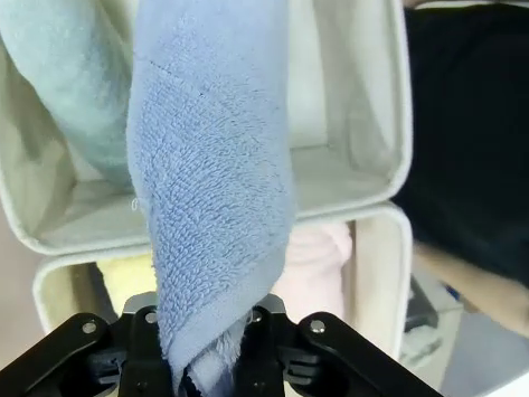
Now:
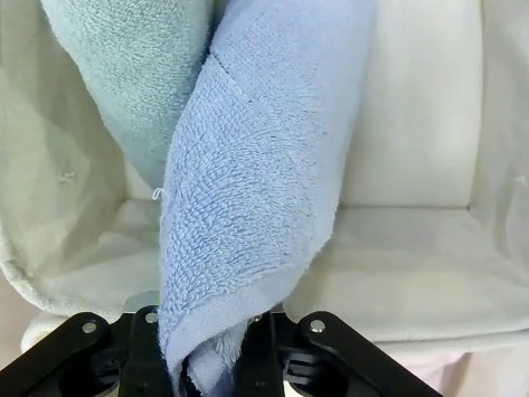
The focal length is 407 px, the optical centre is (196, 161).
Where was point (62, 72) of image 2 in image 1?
[25, 93]
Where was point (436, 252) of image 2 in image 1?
[302, 174]
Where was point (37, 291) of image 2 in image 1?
[41, 242]
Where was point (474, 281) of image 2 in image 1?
[329, 185]
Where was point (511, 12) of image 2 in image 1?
[332, 4]
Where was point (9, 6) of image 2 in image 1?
out of view
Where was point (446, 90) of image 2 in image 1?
[294, 64]
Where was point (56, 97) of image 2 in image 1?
[25, 112]
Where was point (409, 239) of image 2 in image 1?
hidden
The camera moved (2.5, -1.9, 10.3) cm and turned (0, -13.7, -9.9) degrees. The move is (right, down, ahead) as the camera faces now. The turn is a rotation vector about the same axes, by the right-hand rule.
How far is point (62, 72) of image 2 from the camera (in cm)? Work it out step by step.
Match in image 1: (25, 93)
Lens distortion: too large to triangulate
Depth by eye ≈ 21.0 cm
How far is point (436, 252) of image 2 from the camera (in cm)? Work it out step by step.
Match in image 1: (302, 174)
Lens distortion: too large to triangulate
Depth by eye ≈ 19.9 cm
